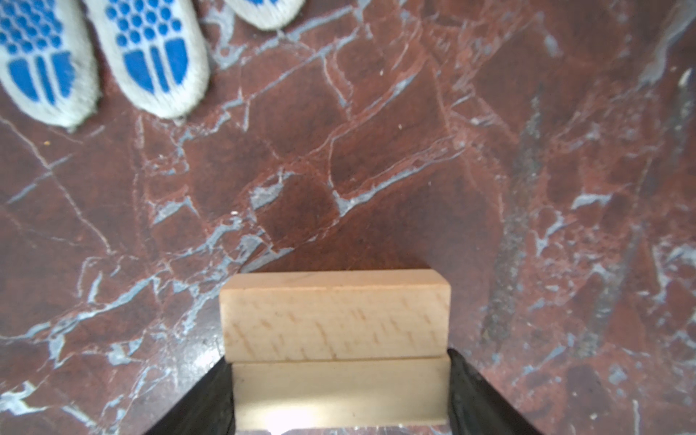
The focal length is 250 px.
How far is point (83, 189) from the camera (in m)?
0.09
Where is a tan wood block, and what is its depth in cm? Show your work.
Location: (359, 314)
Opposite edges: (221, 318), (448, 313)
Apparent size = sqrt((448 - 221)**2 + (318 - 313)**2) = 227 px
Actual size ~ 7.3 cm
Distance = focal length * actual size / apparent size = 250 * 7.3 / 227 = 8.0 cm
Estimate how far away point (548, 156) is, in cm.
8.9
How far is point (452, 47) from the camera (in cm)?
8.2
